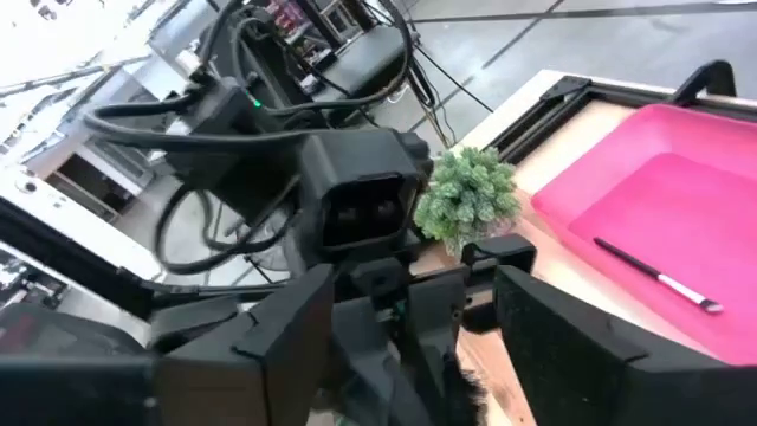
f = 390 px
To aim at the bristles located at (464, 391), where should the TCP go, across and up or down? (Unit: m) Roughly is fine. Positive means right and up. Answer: (0.02, -0.05)
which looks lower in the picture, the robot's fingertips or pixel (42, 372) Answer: pixel (42, 372)
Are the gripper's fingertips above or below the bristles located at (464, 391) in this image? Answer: above
